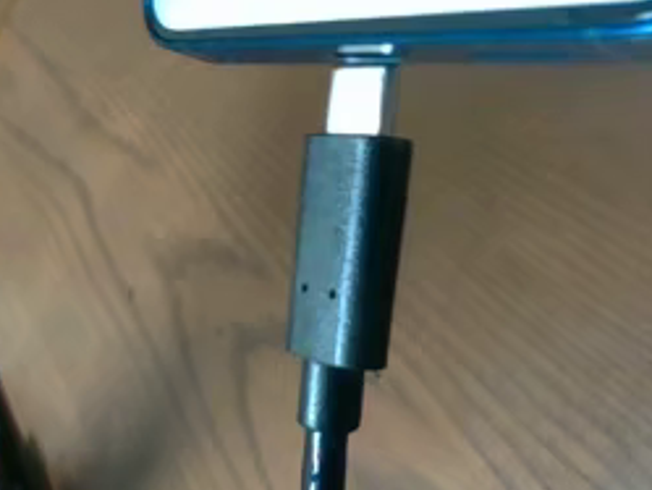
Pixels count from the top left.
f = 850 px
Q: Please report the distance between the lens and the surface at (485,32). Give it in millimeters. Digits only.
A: 67
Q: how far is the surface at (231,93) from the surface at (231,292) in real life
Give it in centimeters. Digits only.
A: 13.1
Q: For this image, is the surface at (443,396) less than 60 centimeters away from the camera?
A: yes
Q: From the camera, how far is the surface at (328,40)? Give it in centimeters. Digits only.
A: 8.0
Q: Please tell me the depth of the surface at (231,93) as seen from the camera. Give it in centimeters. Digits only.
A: 50.2
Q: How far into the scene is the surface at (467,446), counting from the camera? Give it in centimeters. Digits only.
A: 30.3
